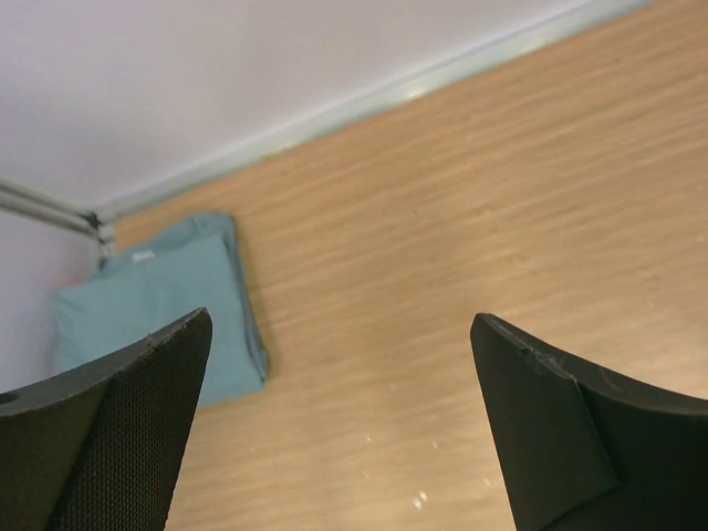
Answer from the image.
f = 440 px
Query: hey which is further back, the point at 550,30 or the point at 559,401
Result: the point at 550,30
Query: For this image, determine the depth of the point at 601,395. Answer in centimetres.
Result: about 7.8 centimetres
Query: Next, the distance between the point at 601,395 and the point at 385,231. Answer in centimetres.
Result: about 43.1 centimetres
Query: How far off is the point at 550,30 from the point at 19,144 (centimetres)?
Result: about 61.7 centimetres
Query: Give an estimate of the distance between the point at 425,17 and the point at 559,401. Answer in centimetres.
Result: about 46.5 centimetres
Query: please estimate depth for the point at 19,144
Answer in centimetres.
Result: about 48.2 centimetres
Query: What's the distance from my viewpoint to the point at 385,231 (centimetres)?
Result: about 50.4 centimetres
